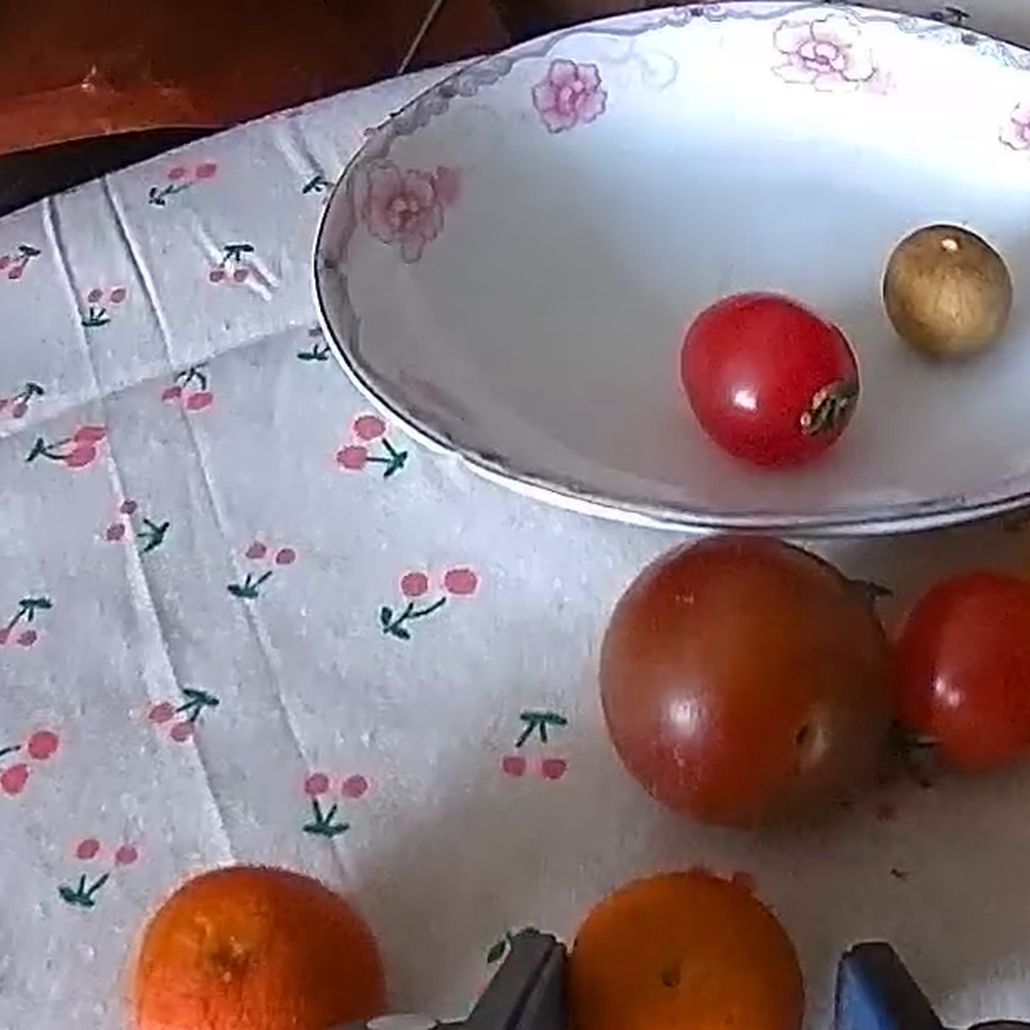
Query: If the only one of the small orange at [686, 987] and the brown fruit at [949, 286] left unmoved is the one nearest the lens, is the small orange at [686, 987] left unmoved?
A: yes
B: no
Result: A
Query: In a mirrored copy of the camera image, which side of the red tomato at [768, 378] would the brown fruit at [949, 286] appear on: right or left?
A: right
B: left
Result: B
Query: Sweeping the gripper from the image's right edge toward its left edge, which object does it meet first, the red tomato at [768, 378] or the brown fruit at [949, 286]?
A: the red tomato
B: the brown fruit
Result: B
Query: If a cord tied at the lens exactly reached the brown fruit at [949, 286], would it be too short for the small orange at [686, 987]?
A: yes
B: no
Result: B
Query: Scanning the photo from top to bottom, which of the small orange at [686, 987] or the brown fruit at [949, 286] would you reach last?
A: the small orange
B: the brown fruit
Result: A
